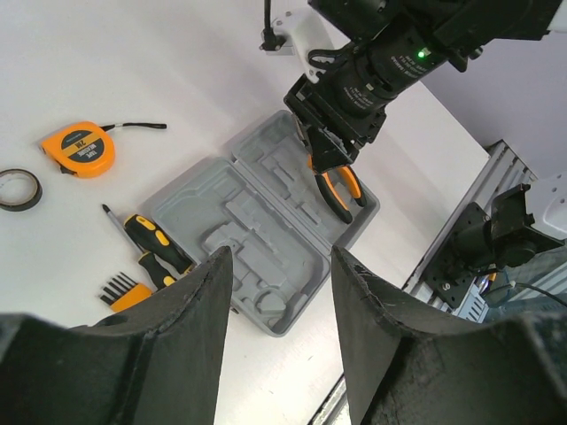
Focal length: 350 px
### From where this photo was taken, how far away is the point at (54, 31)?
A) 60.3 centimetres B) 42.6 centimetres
B

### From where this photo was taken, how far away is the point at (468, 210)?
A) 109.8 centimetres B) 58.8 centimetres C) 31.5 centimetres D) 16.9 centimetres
B

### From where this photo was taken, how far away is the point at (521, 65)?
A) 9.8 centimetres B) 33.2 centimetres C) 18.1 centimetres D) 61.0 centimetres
D

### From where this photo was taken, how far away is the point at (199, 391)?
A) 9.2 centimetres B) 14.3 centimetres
A

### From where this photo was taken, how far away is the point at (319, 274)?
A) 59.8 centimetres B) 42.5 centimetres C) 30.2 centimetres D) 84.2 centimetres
B

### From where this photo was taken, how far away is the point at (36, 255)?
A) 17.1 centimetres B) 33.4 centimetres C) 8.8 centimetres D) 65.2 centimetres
B

